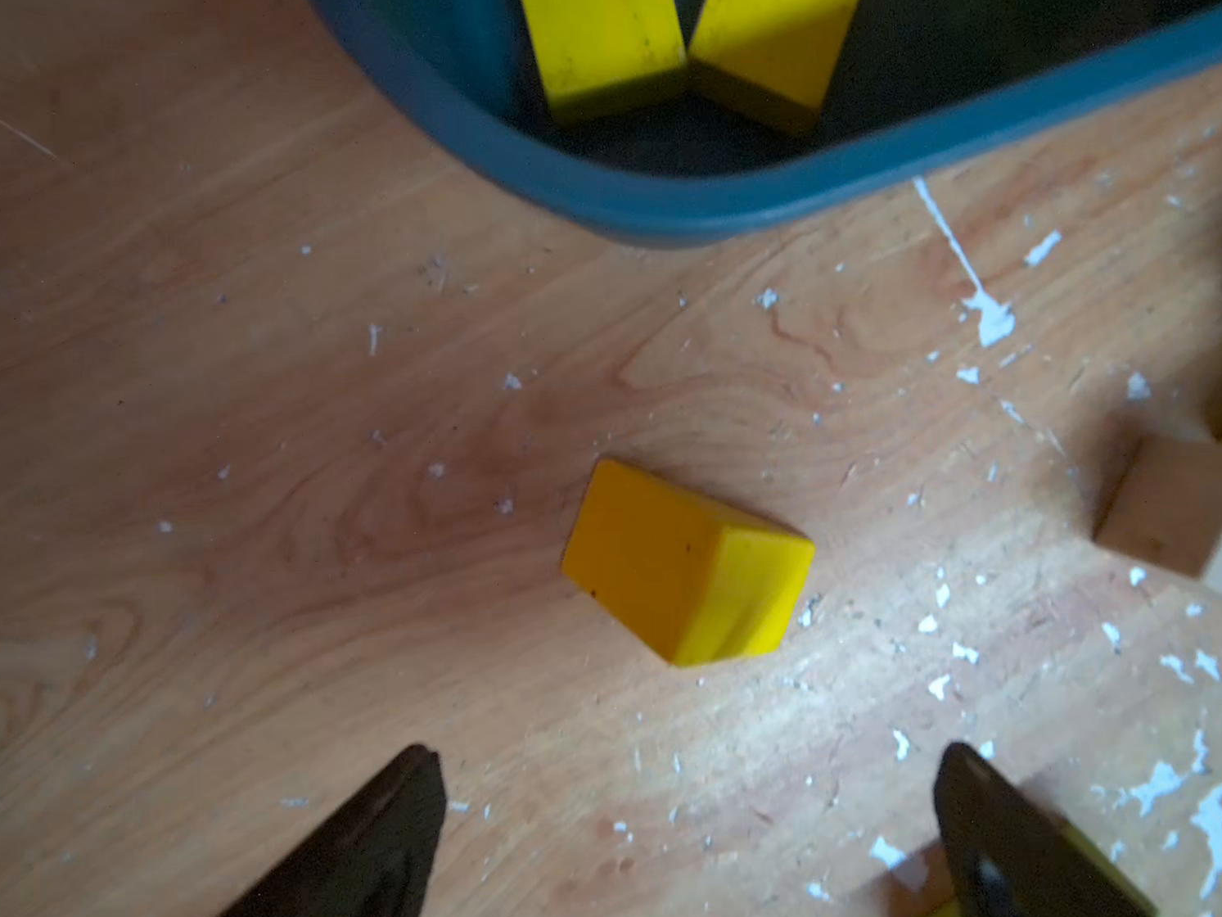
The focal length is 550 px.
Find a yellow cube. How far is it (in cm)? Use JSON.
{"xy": [694, 569], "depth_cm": 11.1}
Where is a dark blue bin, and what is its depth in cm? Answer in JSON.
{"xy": [967, 64], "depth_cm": 12.9}
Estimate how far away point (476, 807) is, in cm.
14.1
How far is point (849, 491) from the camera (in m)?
0.14
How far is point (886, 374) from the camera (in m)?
0.14
